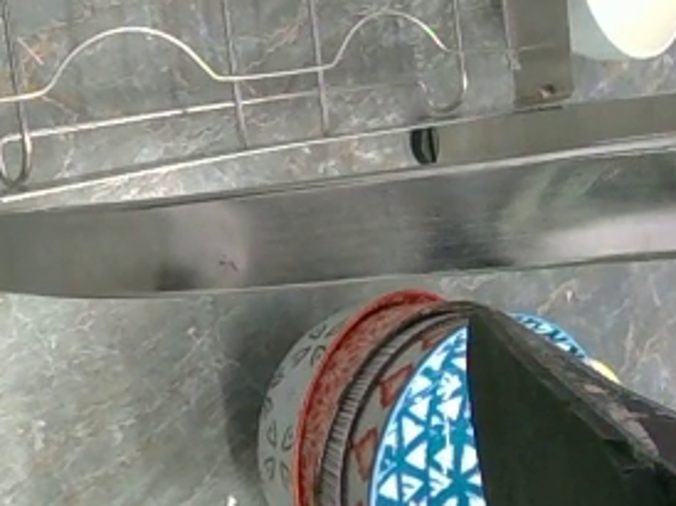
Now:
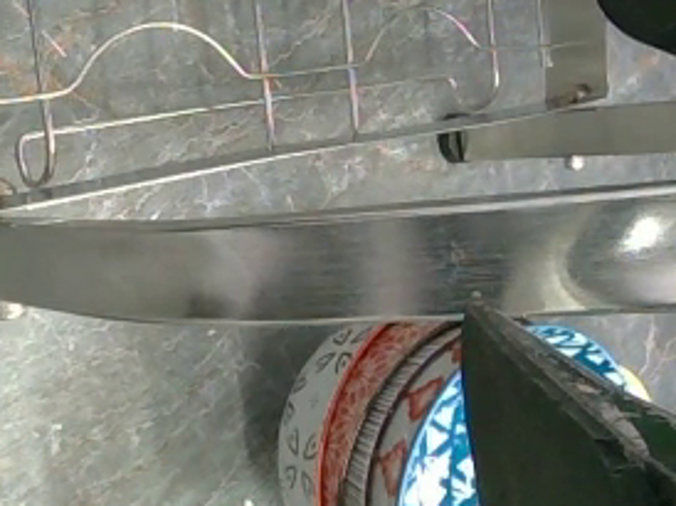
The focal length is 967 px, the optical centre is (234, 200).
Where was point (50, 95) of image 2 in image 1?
[25, 96]
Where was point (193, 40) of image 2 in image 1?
[167, 46]
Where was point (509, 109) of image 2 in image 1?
[479, 110]
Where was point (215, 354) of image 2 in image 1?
[195, 352]
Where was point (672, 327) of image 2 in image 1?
[650, 325]
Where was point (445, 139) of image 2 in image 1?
[417, 139]
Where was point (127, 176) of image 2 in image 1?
[101, 173]
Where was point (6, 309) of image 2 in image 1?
out of view
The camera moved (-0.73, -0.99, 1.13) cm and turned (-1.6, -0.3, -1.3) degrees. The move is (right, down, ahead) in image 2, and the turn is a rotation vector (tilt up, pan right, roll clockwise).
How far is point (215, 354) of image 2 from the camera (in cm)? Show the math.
Same point in image 1: (195, 352)
Lens distortion: small
With the camera's turn undone = (195, 352) rotated by (1.6, 0.3, 1.3) degrees = (197, 324)
Shift in y = 324 - 354 = -30 px
Pixels from centre = 324 - 200 = 124 px
Depth = (focal length * move down - pixels from centre * move ahead) / shift = (967 * (-0.99) - 124 * 1.13) / (-30) = (-957.33 - 140.12) / (-30) = -1097.45 / (-30) = 36.6 cm
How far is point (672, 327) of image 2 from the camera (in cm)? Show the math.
Same point in image 1: (650, 325)
Lens distortion: small
With the camera's turn undone = (650, 325) rotated by (1.6, 0.3, 1.3) degrees = (652, 307)
Shift in x = 652 - 672 = -20 px
Pixels from centre = 652 - 234 = 418 px
Depth = (focal length * move right - pixels from centre * move ahead) / shift = (967 * (-0.73) - 418 * 1.13) / (-20) = (-705.91 - 472.34) / (-20) = -1178.25 / (-20) = 58.9 cm
